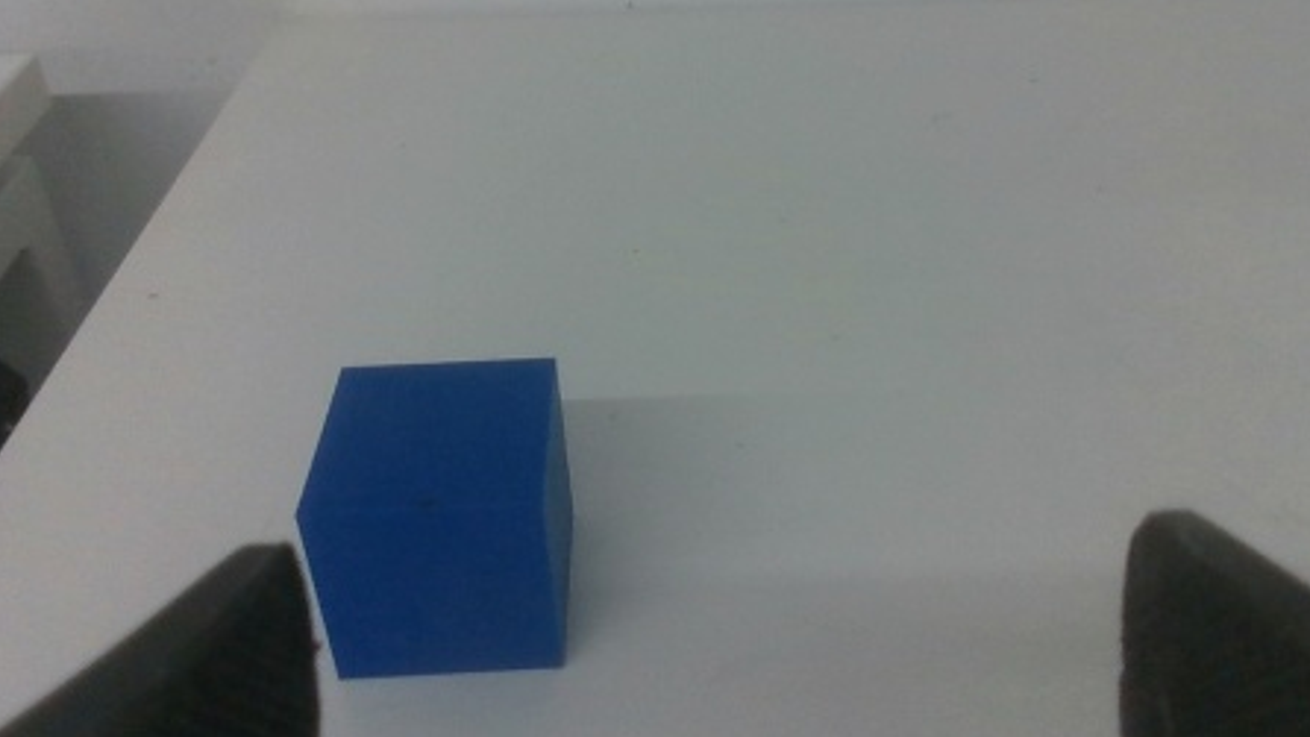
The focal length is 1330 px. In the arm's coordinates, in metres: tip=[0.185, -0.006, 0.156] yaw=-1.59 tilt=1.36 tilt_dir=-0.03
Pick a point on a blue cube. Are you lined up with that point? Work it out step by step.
Blue cube: pixel (442, 515)
Where the gripper would land if it went straight down: below the image
Offset right in the image ≈ -0.054 m
Offset up in the image ≈ 0.116 m
Image right, in the arm's axes = (cos(yaw), sin(yaw)) = (cos(-1.59), sin(-1.59)) = (-0.019, -1.000)
Image up, in the arm's axes = (-sin(yaw), cos(yaw)) = (1.000, -0.019)
Move = offset right × image right + offset up × image up = -0.054 × (-0.019, -1.000) + 0.116 × (1.000, -0.019) = (0.117, 0.052) m
New position = tip + move = (0.185, -0.006) + (0.117, 0.052) = (0.302, 0.046) m
Length of the move = √(0.117² + 0.052²) = 0.128 m
Lined up (within 0.02 m)? 0.128 ≥ 0.02, so no
